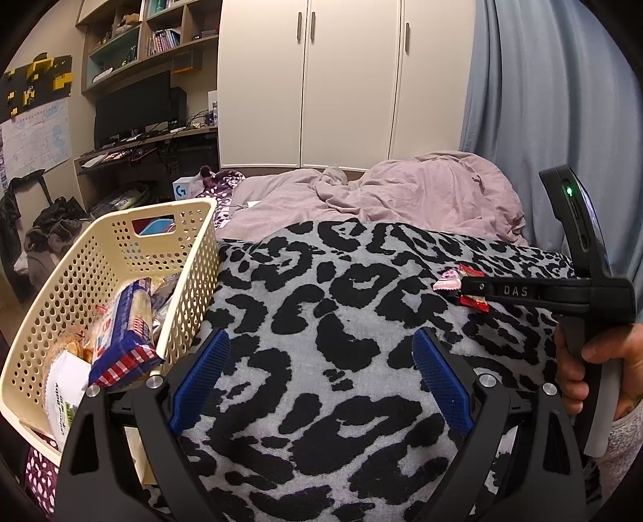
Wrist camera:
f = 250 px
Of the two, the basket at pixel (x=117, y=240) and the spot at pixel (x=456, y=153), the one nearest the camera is the basket at pixel (x=117, y=240).
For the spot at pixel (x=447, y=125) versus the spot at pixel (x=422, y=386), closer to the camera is the spot at pixel (x=422, y=386).
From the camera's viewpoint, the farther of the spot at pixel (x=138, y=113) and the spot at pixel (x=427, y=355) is the spot at pixel (x=138, y=113).
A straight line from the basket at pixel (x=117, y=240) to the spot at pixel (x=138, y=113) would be 1668 mm long.
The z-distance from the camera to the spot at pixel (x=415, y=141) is 1078 mm.
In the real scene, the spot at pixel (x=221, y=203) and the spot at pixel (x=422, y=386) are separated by 1069 mm, point to point.
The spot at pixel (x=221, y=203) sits 1019 mm from the camera.
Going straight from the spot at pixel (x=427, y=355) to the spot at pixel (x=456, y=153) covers 1253 mm.
